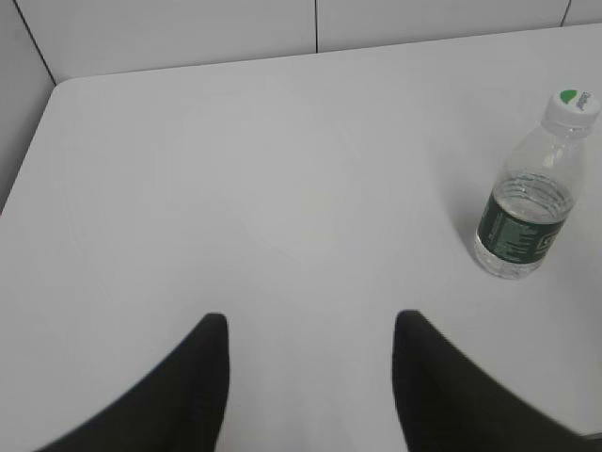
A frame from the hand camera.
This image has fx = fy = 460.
Report the point-to-point distance between the point at x=390, y=155 and the point at x=102, y=349. (in inches)
Straight line: 14.0 in.
Which sits in front relative to the camera, the point at x=271, y=192 or the bottle? Answer 'N/A' if you can't see it.
The bottle sits closer.
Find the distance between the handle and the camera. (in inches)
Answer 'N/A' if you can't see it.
N/A
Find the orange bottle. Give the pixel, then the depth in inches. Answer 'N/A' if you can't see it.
N/A
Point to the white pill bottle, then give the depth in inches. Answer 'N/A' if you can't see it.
N/A
